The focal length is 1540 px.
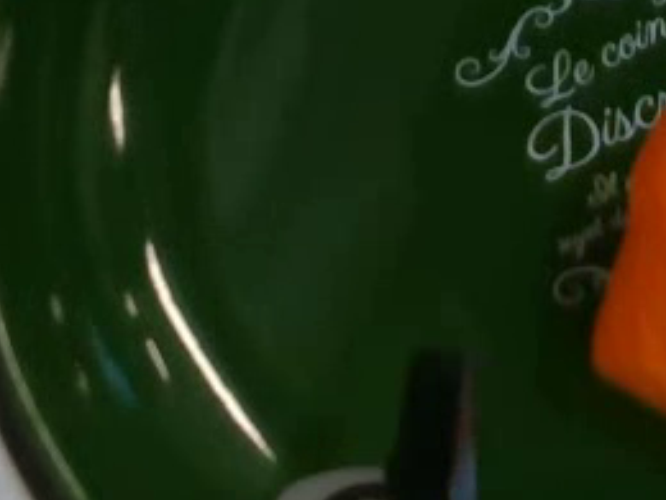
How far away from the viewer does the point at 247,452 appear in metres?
0.27

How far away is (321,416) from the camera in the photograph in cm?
27.6

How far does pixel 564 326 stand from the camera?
27.4 centimetres

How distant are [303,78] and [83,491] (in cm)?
8.4

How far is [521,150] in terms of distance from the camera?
28.2cm

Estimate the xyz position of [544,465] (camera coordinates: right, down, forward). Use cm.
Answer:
(3.6, 3.7, 26.9)

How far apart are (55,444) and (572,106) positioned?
10.7 cm

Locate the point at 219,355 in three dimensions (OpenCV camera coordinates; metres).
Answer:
(-0.020, 0.018, 0.278)

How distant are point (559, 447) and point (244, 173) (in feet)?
0.25

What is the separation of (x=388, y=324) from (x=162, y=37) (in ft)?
0.22

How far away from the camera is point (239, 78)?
11.34 inches

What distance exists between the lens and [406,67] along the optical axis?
0.941ft

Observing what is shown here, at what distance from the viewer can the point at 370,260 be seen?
281mm

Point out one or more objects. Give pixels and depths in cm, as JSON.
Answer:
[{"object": "glossy dark green round plate", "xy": [267, 96], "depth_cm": 28.8}]

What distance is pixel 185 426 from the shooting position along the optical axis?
0.27m
